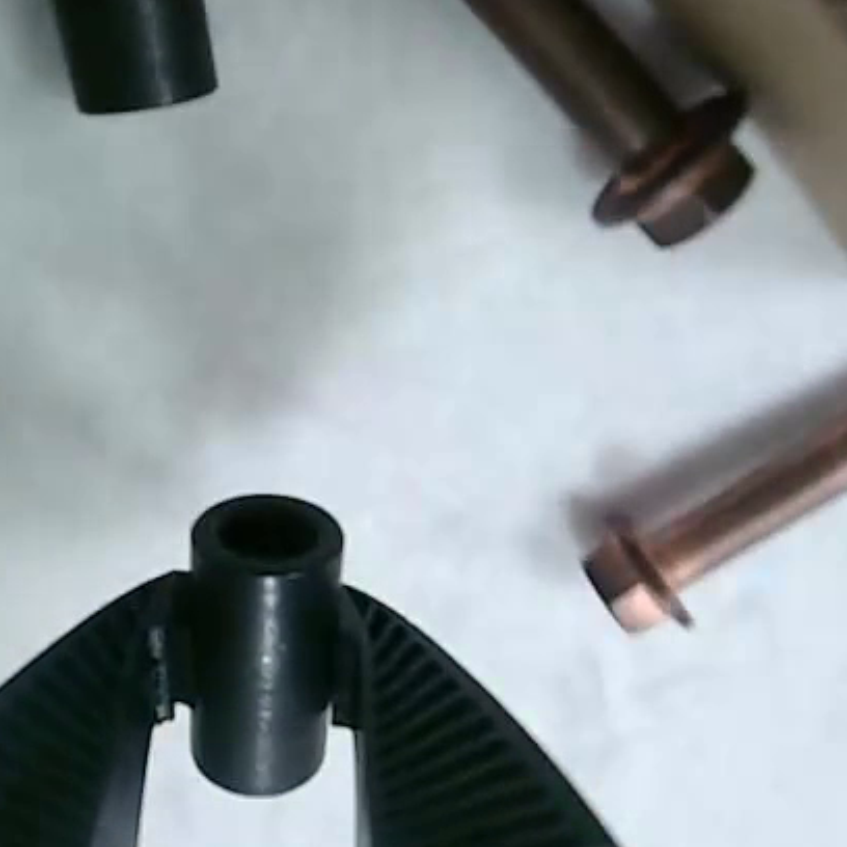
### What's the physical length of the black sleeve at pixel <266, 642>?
about 4.0 cm

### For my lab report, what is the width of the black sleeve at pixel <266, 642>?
about 2.7 cm

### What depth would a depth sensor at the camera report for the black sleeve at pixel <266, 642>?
about 11.6 cm

